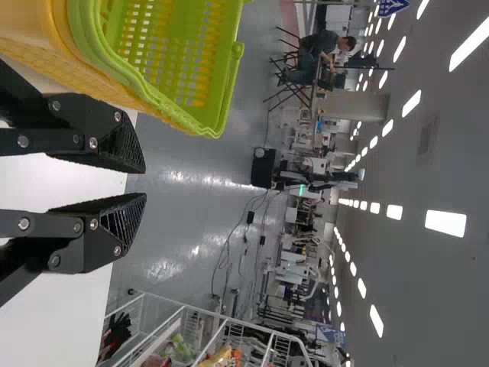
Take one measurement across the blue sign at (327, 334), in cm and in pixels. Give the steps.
Actual span ≈ 58.6 cm
Endpoints: (316, 331), (344, 339)
Span in pixels = √((344 - 316)² + (339 - 331)²) = 29 px
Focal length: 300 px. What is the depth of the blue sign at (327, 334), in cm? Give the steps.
Distance = focal length · actual span / span in pixels = 300 · 58.6 / 29 = 606.2 cm
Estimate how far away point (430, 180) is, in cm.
461.2
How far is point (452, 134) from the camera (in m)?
4.12
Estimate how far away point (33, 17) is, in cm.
19.8
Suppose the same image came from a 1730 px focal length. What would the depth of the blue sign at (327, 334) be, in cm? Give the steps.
Distance = focal length · actual span / span in pixels = 1730 · 58.6 / 29 = 3495.8 cm
